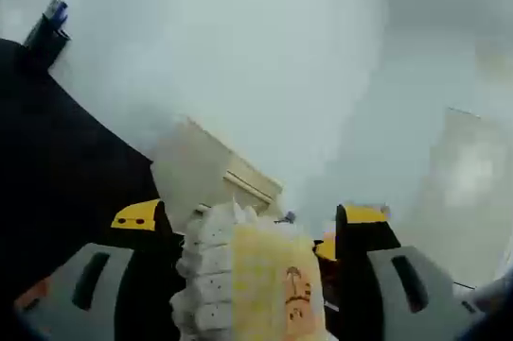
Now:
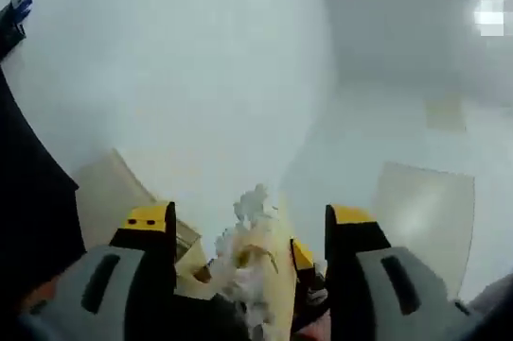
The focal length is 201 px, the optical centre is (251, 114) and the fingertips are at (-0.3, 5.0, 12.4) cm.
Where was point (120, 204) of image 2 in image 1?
[203, 165]
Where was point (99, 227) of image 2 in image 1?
[181, 191]
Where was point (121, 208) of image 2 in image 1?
[204, 169]
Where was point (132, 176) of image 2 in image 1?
[210, 137]
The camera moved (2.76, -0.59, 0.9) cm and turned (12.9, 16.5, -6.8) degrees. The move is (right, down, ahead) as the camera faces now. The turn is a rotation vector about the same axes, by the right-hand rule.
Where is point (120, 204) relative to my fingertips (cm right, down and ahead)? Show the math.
Same point in image 1: (203, 165)
Lens distortion: too large to triangulate
Depth: about 21.5 cm
Right of the camera: about -18.3 cm
Down from the camera: about 12.5 cm
Offset = (right, down, depth) - fingertips = (-18.3, 12.5, 21.5) - (-0.3, 5.0, 12.4) = (-18.0, 7.5, 9.1) cm
Would closing now pinch that exact spot? no
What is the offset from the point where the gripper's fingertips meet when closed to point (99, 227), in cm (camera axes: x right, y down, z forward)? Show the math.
Same point in image 1: (181, 191)
Lens distortion: too large to triangulate
Depth: about 18.6 cm
Right of the camera: about -21.3 cm
Down from the camera: about 15.8 cm
Offset = (right, down, depth) - fingertips = (-21.3, 15.8, 18.6) - (-0.3, 5.0, 12.4) = (-21.0, 10.8, 6.2) cm
Would closing now pinch that exact spot? no
